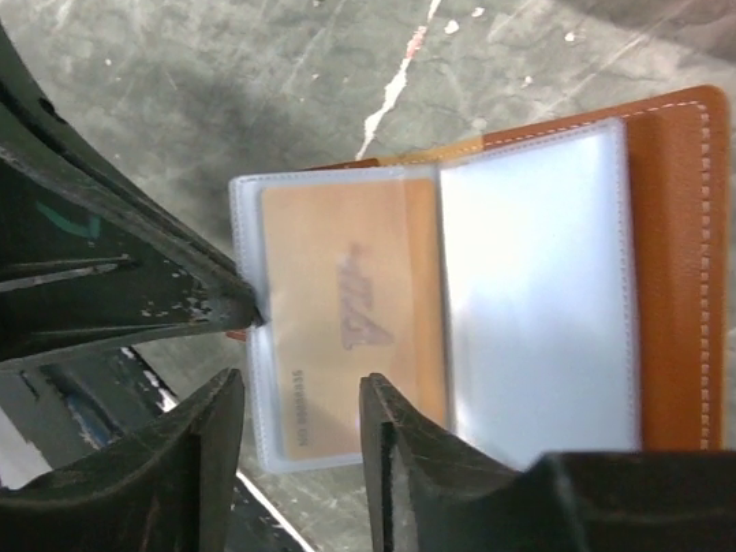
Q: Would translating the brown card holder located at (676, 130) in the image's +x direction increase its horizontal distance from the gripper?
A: Yes.
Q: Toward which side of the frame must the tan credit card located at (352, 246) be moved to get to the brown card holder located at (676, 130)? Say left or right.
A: Right.
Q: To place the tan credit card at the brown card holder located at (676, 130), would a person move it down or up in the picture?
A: Up.
